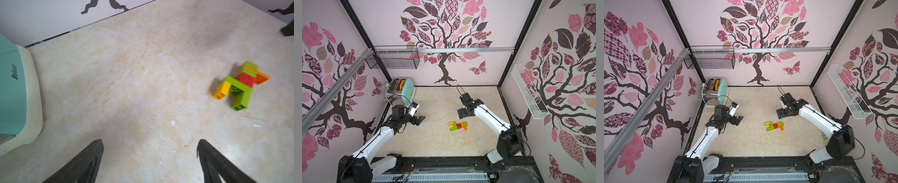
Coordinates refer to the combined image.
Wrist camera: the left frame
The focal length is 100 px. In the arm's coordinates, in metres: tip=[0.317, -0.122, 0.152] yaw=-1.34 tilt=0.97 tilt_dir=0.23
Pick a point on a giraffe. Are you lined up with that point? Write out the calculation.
Giraffe: pixel (239, 85)
Spot straight below the gripper: (147, 146)
Offset right in the image: about 0.226 m
Offset up in the image: about 0.126 m
Image right, in the arm's axes = (cos(yaw), sin(yaw)) = (cos(-1.34), sin(-1.34)) = (0.229, -0.973)
Image up, in the arm's axes = (-sin(yaw), cos(yaw)) = (0.973, 0.229)
Move = offset right * image right + offset up * image up = 0.226 * (0.229, -0.973) + 0.126 * (0.973, 0.229) = (0.174, -0.191) m
Goal = tip + move = (0.317, -0.122) + (0.174, -0.191) = (0.491, -0.313) m
Distance to move = sqrt(0.174^2 + (-0.191)^2) = 0.258 m
Lined up (within 0.02 m)? 0.258 >= 0.02, so no
